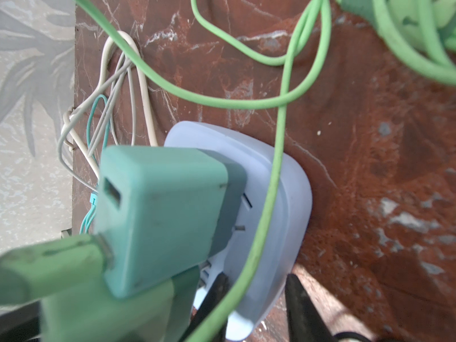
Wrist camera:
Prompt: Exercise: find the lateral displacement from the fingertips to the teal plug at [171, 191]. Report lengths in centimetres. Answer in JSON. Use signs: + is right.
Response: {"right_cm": -2.3}

